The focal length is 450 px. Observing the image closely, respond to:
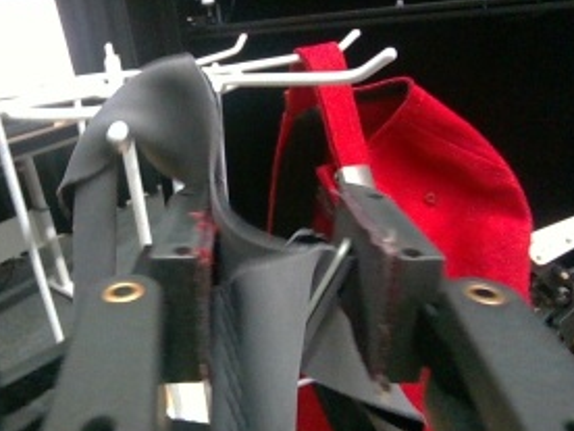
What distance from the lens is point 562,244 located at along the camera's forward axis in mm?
503

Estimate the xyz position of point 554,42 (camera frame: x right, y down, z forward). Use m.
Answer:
(0.621, -0.406, 1.122)

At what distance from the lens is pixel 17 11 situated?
1506mm

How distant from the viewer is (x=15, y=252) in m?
1.700

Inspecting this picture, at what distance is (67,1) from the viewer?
203.4 centimetres

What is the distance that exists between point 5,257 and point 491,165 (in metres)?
1.877

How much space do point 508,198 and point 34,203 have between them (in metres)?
1.836

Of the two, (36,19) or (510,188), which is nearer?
(510,188)

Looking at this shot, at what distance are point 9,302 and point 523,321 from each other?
2.197 m

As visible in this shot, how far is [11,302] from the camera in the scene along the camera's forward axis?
6.052 feet

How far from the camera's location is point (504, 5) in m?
1.066

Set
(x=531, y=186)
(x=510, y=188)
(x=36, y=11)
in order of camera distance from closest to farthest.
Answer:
1. (x=510, y=188)
2. (x=531, y=186)
3. (x=36, y=11)

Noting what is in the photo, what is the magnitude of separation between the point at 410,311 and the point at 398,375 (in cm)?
1.3

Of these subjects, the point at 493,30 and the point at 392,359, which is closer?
the point at 392,359

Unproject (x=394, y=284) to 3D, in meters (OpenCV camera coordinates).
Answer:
(0.018, 0.012, 0.080)

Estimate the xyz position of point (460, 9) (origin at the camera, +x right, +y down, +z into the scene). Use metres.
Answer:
(0.406, -0.487, 1.104)

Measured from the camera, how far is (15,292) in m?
1.910

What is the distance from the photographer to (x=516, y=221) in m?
0.259

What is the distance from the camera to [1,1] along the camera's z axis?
4.772ft

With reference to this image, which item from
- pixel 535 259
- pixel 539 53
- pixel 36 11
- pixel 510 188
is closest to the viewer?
pixel 510 188

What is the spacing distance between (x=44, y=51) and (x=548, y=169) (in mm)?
1710

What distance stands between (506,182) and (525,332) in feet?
0.679

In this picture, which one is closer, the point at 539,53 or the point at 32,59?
the point at 539,53
